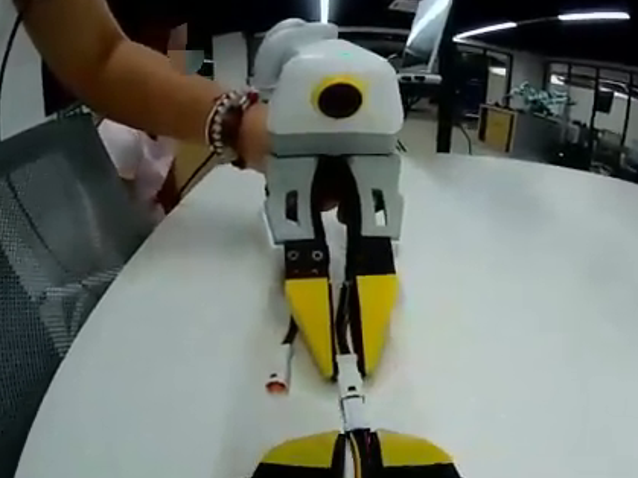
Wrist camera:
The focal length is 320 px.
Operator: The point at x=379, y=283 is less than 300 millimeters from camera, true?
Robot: Yes
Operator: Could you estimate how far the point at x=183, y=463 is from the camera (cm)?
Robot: Around 10.5 centimeters
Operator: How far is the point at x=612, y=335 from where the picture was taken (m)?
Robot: Around 0.143 meters
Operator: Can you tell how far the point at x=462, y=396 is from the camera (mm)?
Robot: Around 127 millimeters
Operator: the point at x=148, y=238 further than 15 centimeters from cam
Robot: Yes
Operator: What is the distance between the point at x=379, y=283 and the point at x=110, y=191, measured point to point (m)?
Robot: Around 0.310 meters
